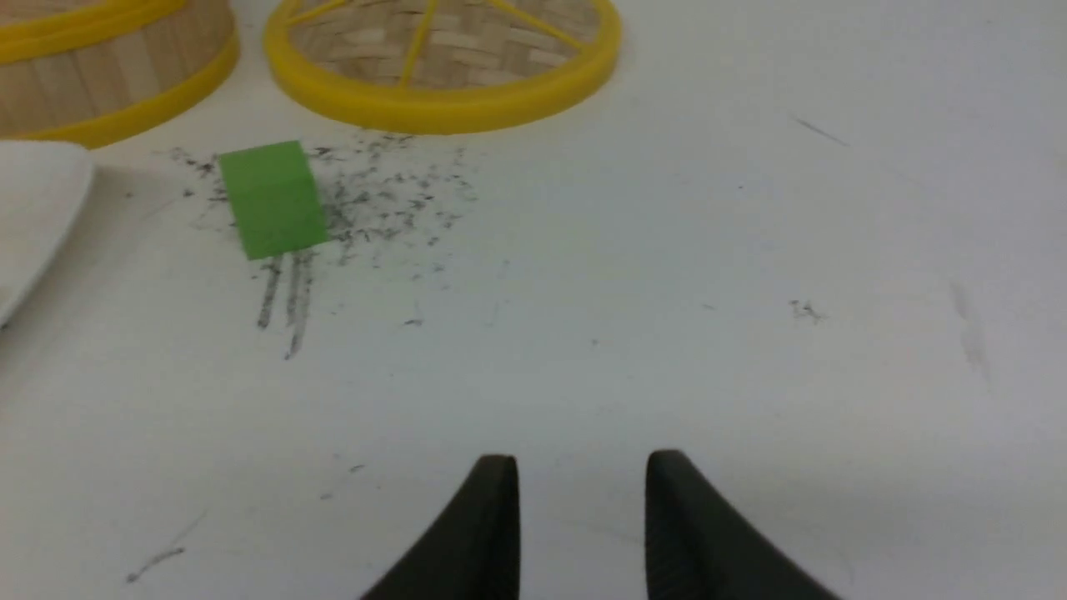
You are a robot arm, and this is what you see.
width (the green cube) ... 36 mm
